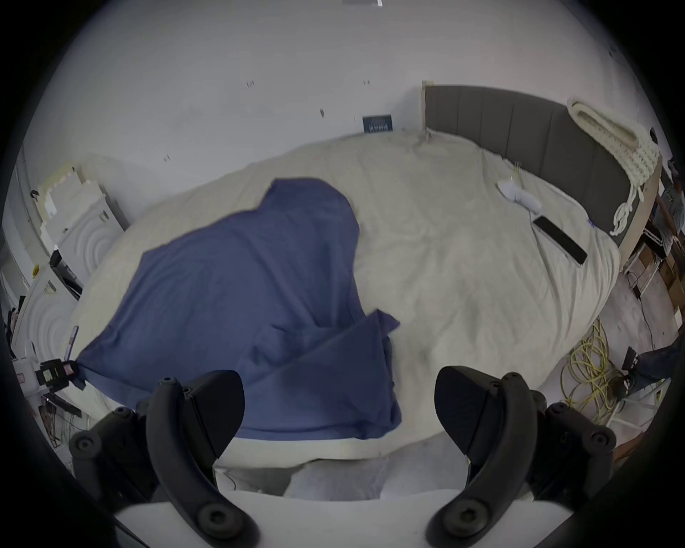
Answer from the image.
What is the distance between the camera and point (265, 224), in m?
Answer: around 0.393 m
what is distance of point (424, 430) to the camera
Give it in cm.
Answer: around 14.7 cm
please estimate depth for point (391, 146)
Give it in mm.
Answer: around 691 mm
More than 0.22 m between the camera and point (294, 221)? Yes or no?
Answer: yes
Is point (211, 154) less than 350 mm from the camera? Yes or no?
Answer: no
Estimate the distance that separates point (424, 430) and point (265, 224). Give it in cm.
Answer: around 42.6 cm
